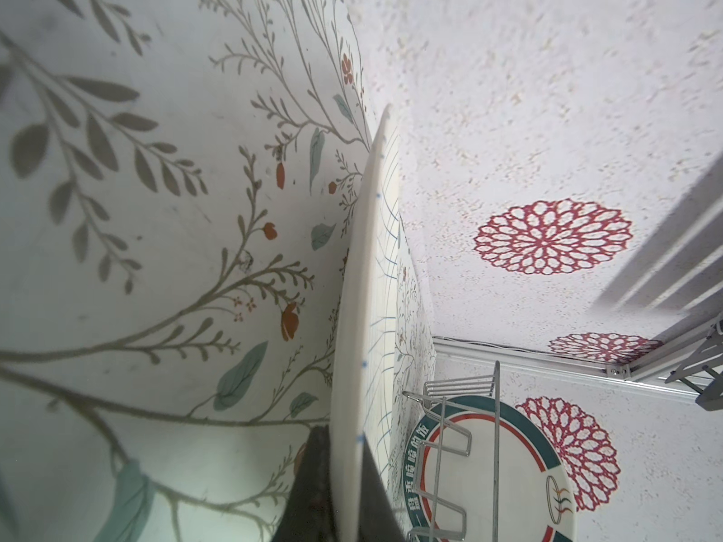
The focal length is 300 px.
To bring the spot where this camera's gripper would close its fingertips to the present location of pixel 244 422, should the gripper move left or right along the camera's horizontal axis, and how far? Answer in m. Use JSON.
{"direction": "left", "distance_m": 0.035}

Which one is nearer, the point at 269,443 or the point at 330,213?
the point at 269,443

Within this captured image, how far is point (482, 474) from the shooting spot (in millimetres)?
394

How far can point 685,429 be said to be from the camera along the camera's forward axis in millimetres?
652

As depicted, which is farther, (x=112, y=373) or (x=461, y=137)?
(x=461, y=137)

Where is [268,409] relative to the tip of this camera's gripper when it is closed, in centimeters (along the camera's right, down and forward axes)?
(-3.0, 0.1, 2.1)

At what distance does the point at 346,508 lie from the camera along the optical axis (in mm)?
62

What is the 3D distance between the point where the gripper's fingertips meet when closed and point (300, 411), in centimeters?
5.0

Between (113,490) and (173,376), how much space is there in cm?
2.6

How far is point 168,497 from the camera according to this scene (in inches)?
3.11

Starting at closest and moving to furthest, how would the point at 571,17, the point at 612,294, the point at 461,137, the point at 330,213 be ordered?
the point at 330,213, the point at 571,17, the point at 461,137, the point at 612,294

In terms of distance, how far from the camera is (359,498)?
0.064 metres

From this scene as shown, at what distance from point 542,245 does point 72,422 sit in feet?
1.509

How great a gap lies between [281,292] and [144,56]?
0.264ft

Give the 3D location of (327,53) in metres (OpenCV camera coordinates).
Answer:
(-0.018, -0.102, 0.150)

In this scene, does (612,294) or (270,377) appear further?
(612,294)

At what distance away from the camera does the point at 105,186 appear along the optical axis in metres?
0.064

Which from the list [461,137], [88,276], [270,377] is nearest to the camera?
[88,276]

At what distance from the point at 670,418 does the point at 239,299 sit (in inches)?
36.01

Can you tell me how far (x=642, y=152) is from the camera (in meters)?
0.269

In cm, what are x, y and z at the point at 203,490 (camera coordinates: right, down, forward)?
(-4.8, 6.2, 8.9)

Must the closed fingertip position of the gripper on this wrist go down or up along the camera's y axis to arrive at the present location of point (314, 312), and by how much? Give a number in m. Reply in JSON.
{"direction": "up", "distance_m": 0.031}

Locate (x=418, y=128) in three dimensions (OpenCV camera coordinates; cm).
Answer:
(5.2, -12.5, 28.8)

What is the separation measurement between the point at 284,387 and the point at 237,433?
27 mm

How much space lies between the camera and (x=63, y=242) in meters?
0.057

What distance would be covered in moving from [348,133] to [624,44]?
189 mm

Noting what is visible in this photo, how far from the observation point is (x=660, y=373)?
59.7cm
